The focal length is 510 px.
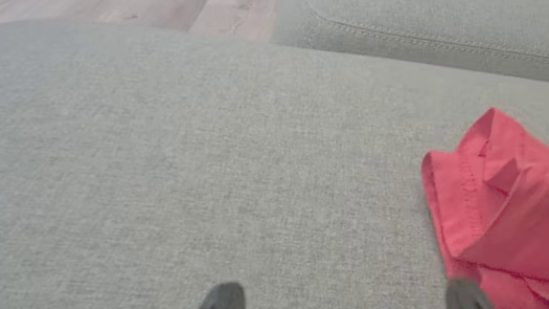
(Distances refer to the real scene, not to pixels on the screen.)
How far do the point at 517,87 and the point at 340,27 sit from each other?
237mm

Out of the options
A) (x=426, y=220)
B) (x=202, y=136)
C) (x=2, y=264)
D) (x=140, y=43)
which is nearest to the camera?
(x=2, y=264)

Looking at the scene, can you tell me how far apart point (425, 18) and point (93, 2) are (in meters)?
1.122

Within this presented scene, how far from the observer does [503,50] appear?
53.9 centimetres

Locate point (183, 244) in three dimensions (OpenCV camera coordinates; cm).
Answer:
(-3.5, 3.5, 20.4)

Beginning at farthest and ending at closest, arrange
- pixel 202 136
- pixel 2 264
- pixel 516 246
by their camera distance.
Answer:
pixel 202 136
pixel 2 264
pixel 516 246

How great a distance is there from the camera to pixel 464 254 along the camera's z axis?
174 millimetres

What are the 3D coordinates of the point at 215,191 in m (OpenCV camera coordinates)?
(-0.025, 0.017, 0.232)

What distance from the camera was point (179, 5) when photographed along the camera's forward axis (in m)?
1.506

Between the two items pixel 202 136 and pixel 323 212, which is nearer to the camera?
pixel 323 212

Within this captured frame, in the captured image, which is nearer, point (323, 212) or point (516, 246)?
point (516, 246)

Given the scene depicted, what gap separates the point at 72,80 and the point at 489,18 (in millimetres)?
434

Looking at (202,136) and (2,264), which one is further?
(202,136)

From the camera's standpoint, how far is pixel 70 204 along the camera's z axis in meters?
0.224

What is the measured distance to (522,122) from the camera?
0.306 meters

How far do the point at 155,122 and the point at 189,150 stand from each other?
0.113 feet

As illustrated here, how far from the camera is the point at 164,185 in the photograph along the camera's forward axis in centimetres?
23.4

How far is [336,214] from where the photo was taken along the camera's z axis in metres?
0.220

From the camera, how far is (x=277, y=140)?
0.269m

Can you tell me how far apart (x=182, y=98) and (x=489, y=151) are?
169mm

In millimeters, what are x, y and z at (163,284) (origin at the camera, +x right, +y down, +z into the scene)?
(-40, 47, 187)

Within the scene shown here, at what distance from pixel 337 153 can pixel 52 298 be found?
14.3cm

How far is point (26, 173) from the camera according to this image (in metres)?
0.242
